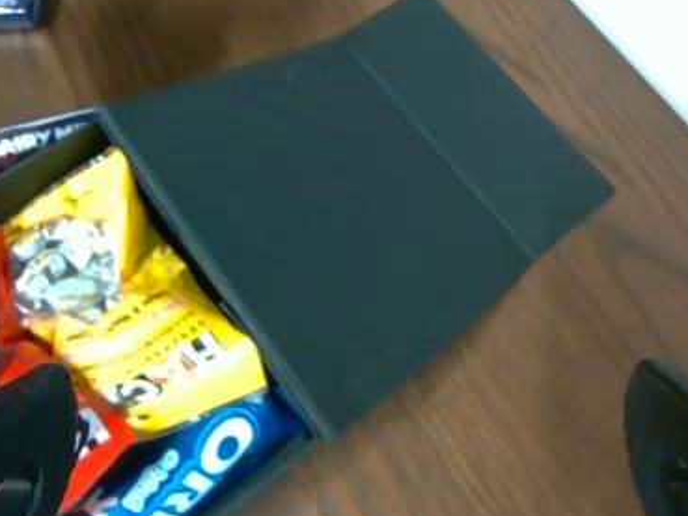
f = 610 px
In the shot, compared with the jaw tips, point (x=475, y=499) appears lower.
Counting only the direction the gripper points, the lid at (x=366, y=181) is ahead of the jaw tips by 26 cm.
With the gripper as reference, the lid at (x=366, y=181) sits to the right.
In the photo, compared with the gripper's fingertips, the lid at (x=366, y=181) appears higher.
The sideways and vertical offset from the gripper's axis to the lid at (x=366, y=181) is 1 cm to the right and 8 cm down.
